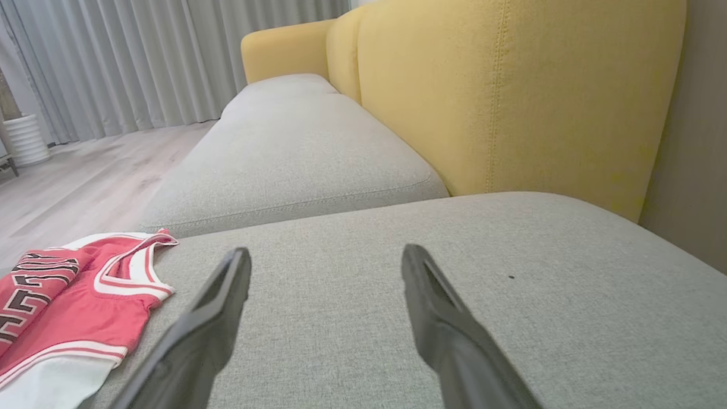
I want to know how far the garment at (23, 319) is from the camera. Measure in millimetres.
Roughly 257 millimetres from the viewpoint.
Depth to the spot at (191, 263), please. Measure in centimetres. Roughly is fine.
Roughly 36 centimetres from the viewpoint.
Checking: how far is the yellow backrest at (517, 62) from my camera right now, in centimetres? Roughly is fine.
Around 56 centimetres.
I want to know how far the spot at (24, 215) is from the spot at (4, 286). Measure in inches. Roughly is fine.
Close to 77 inches.
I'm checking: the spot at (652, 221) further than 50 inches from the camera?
No.
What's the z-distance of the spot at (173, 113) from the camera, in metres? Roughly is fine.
About 3.53 metres from the camera.
